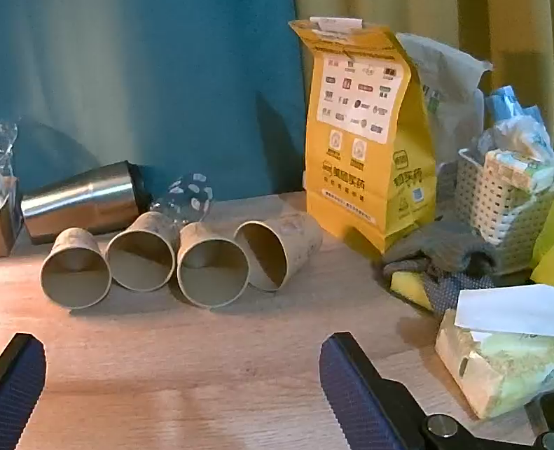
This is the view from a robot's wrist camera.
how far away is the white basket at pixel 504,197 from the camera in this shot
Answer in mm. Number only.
406
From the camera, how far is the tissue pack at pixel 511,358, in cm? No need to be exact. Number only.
29
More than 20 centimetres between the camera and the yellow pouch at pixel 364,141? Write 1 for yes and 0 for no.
1
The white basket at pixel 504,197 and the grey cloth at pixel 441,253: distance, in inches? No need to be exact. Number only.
4
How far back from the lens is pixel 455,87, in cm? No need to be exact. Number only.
46
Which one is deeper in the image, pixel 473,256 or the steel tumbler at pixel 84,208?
steel tumbler at pixel 84,208
